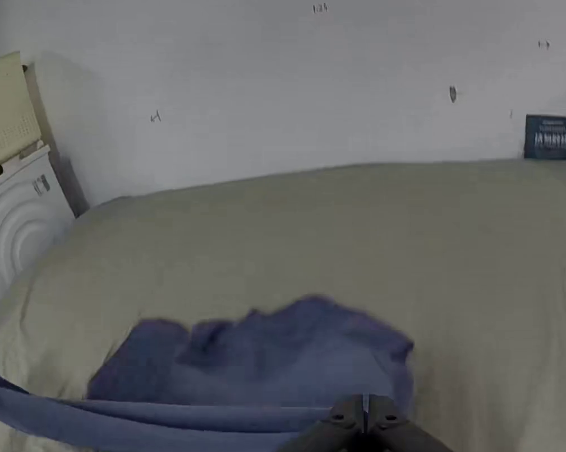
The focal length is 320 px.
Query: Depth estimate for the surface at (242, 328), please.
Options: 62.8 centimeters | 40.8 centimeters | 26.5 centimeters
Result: 40.8 centimeters
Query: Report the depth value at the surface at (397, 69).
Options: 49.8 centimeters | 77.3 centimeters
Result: 77.3 centimeters
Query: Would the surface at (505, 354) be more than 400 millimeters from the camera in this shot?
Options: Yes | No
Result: No
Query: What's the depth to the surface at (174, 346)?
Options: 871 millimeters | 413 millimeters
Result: 413 millimeters
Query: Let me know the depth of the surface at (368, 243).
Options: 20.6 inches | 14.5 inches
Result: 20.6 inches
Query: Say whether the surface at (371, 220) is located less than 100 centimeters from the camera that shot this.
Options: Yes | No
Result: Yes
